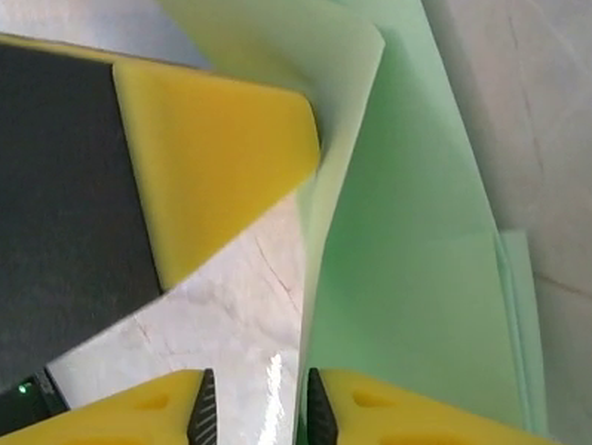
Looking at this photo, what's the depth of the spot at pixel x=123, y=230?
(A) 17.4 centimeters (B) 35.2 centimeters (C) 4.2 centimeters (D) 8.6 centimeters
(D) 8.6 centimeters
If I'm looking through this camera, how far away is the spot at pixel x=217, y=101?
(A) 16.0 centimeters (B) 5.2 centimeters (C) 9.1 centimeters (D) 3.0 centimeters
(C) 9.1 centimeters
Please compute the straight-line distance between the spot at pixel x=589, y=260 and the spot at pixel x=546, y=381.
2.2 centimeters.
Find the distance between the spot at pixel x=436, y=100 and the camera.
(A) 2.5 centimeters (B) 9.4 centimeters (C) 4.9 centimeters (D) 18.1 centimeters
(B) 9.4 centimeters
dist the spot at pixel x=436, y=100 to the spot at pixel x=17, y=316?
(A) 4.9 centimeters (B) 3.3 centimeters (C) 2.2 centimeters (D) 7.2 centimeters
(D) 7.2 centimeters
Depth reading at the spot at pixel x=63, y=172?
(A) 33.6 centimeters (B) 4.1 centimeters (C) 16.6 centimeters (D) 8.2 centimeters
(D) 8.2 centimeters
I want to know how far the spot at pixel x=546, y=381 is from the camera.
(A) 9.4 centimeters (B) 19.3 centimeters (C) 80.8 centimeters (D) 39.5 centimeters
(A) 9.4 centimeters
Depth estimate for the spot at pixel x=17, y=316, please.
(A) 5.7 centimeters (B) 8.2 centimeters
(B) 8.2 centimeters
